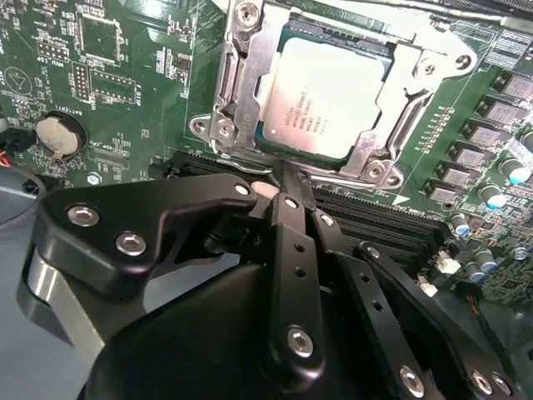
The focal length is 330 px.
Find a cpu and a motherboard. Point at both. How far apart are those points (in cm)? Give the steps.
Cpu: at (322, 98), depth ≈ 13.1 cm
Motherboard: at (133, 75), depth ≈ 14.2 cm
Difference across the image ≈ 8.1 cm
Depth difference = 14.2 - 13.1 = 1.1 cm
Straight-line distance = sqrt(difference across the image^2 + depth difference^2) = sqrt(8.1^2 + 1.1^2) = 8.2 cm
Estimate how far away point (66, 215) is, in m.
0.07
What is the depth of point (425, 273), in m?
0.17
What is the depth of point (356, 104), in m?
0.13
